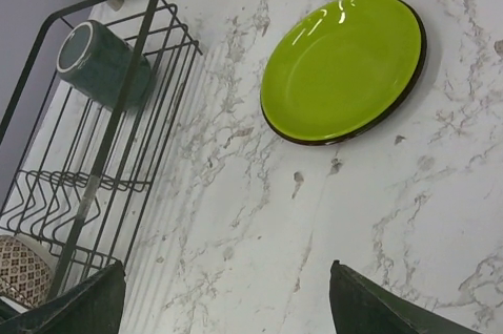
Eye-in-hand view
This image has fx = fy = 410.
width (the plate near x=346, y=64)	153mm.
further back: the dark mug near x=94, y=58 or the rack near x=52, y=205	The rack.
